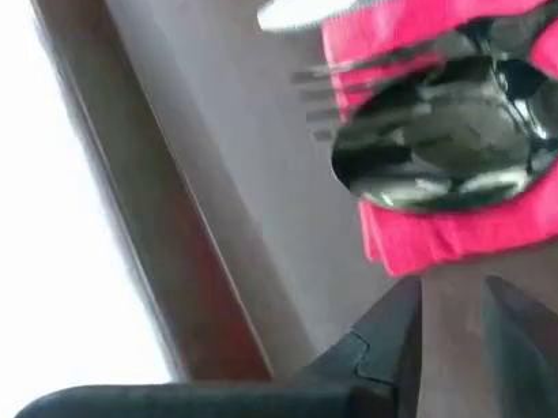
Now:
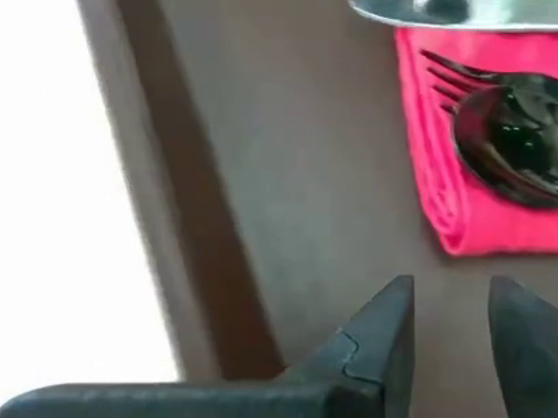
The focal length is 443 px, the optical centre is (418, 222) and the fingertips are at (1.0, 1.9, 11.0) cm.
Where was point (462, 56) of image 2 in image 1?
[376, 40]
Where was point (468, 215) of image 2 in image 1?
[382, 242]
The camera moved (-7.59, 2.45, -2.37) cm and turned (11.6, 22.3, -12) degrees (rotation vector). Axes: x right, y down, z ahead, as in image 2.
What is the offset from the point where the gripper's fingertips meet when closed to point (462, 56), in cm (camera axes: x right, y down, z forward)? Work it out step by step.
Match in image 1: (376, 40)
Lens distortion: small
Without the rotation = (376, 40) rotated by (-11.6, -22.3, 12) degrees = (229, 102)
Parallax in x = 229 - 462 = -233 px
Pixels from centre = 229 - 418 = -189 px
Depth = (focal length * move right - pixels from centre * move ahead) / parallax = (443 * (-7.59) - (-189) * (-2.37)) / (-233) = (-3362.37 - 447.93) / (-233) = -3810.3 / (-233) = 16.4 cm
Right of the camera = (x - centre x) * depth / focal length = (462 - 418) * 16.4 / 443 = 1.6 cm
Down from the camera = (y - centre y) * depth / focal length = (56 - 222) * 16.4 / 443 = -6.1 cm
From the fingertips = (right, down, depth) - fingertips = (1.6, -6.1, 16.4) - (1.0, 1.9, 11.0) = (0.6, -8.0, 5.4) cm
If I closed now, would that point be between the fingertips? no
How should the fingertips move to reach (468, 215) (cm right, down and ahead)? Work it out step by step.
Match in image 1: (382, 242)
Lens distortion: small
Without the rotation = (382, 242) rotated by (-11.6, -22.3, 12) degrees = (175, 313)
Parallax in x = 175 - 468 = -293 px
Pixels from centre = 175 - 418 = -243 px
Depth = (focal length * move right - pixels from centre * move ahead) / parallax = (443 * (-7.59) - (-243) * (-2.37)) / (-293) = (-3362.37 - 575.91) / (-293) = -3938.28 / (-293) = 13.4 cm
Right of the camera = (x - centre x) * depth / focal length = (468 - 418) * 13.4 / 443 = 1.5 cm
Down from the camera = (y - centre y) * depth / focal length = (215 - 222) * 13.4 / 443 = -0.2 cm
From the fingertips = (right, down, depth) - fingertips = (1.5, -0.2, 13.4) - (1.0, 1.9, 11.0) = (0.5, -2.1, 2.4) cm
If I closed now, would that point be between the fingertips? no
